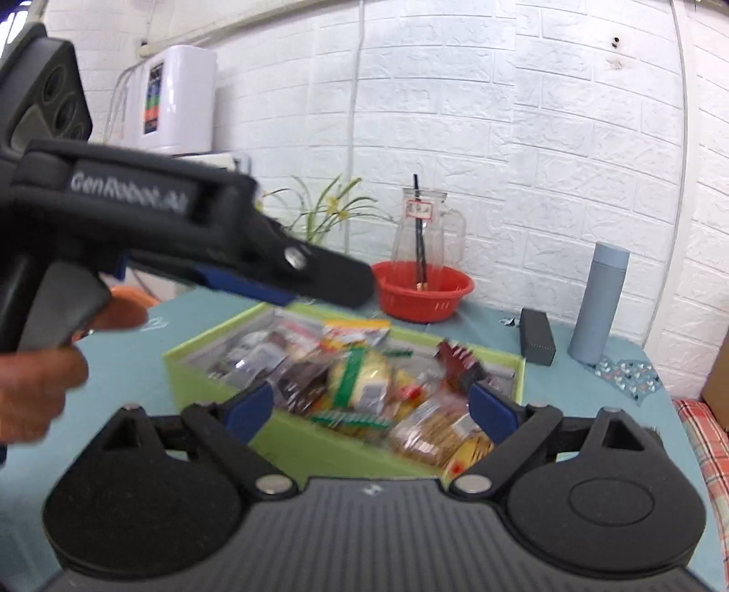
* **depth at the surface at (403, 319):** 55.8 cm
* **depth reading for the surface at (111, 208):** 6.2 cm
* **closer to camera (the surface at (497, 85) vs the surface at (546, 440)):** the surface at (546, 440)
